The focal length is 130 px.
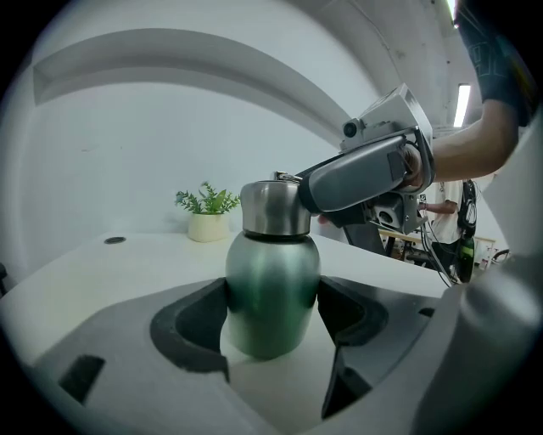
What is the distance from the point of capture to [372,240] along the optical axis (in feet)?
2.19

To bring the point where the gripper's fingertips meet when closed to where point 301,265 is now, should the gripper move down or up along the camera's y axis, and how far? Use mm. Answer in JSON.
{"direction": "up", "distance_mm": 27}

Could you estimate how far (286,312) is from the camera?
0.206 feet

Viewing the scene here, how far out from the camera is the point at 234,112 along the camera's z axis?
16.98 inches

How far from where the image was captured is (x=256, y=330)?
2.53 inches

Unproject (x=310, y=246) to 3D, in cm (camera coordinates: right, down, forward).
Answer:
(2.3, 1.8, 7.4)

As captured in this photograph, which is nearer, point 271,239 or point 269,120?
point 271,239

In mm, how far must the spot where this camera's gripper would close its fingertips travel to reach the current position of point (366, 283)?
204

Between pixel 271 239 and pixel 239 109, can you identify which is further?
pixel 239 109

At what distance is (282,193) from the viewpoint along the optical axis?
66mm

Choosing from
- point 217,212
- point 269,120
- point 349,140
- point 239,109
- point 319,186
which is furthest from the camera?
point 269,120

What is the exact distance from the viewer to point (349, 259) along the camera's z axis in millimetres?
299

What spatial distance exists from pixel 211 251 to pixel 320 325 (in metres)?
0.26

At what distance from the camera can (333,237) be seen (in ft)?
2.81

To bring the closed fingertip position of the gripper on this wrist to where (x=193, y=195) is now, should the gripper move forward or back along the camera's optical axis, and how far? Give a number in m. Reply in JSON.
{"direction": "forward", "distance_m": 0.234}

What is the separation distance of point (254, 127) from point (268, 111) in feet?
0.41

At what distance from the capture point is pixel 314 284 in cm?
7.1

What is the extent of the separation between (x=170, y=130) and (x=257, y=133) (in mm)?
342

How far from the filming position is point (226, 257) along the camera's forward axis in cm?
26.6

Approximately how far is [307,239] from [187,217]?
1.496ft

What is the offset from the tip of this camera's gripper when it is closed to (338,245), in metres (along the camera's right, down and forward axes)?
(0.223, 0.049, 0.297)

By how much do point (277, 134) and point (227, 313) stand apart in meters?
0.66

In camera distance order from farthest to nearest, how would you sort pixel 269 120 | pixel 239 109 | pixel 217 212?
pixel 269 120
pixel 239 109
pixel 217 212

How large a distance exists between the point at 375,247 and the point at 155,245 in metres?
1.04

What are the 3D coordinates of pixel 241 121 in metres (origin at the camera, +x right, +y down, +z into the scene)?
(-0.127, -0.397, 0.453)

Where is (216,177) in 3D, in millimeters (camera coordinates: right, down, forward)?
(-204, -143, 442)
